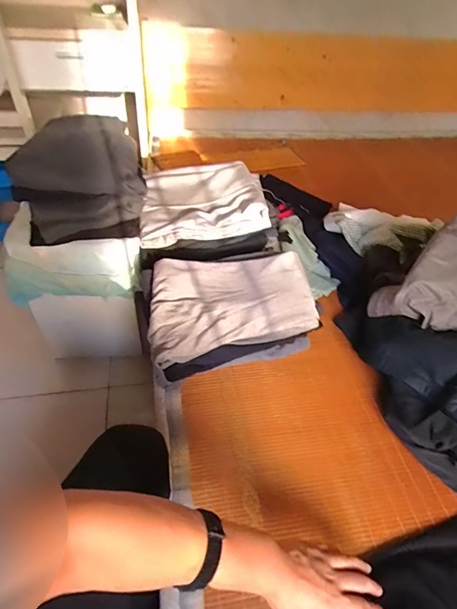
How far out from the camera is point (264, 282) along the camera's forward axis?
84.9 cm

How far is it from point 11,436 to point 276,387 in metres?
0.89

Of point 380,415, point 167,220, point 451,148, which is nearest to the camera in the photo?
point 380,415

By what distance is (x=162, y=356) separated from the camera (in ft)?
2.36

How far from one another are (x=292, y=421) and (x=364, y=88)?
5.574 feet

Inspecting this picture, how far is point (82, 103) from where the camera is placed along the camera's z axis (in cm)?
145.5

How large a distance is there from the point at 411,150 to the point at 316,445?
1.46 meters

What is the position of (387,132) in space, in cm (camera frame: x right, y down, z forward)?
(82.4, -89.3, 198.1)

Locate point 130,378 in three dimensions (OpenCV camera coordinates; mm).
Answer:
(-302, 228, 1178)

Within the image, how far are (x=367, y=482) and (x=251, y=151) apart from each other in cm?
132.2

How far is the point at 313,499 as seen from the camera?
2.169 ft

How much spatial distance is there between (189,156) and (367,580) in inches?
56.82

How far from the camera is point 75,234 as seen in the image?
35.70 inches

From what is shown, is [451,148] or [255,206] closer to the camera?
[255,206]

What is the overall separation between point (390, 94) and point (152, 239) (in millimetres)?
1591

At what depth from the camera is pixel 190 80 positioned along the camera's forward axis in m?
1.51

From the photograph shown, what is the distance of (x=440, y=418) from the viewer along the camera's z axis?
660 mm

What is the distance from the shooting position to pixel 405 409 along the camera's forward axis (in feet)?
2.31

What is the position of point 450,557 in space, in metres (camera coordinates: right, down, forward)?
(0.352, 0.402, 0.603)

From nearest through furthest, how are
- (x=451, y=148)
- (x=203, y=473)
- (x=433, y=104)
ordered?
(x=203, y=473)
(x=451, y=148)
(x=433, y=104)

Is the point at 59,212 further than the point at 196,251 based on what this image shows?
No

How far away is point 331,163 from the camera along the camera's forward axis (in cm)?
157.8

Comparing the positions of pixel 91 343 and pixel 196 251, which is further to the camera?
pixel 91 343
